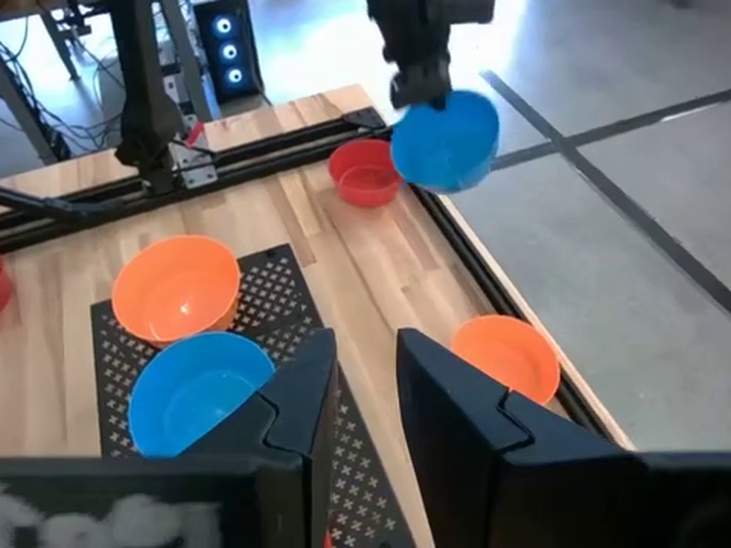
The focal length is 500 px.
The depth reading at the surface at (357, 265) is 2.3 feet.
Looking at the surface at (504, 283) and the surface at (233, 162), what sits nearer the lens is the surface at (504, 283).
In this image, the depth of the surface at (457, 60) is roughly 8.6 feet.
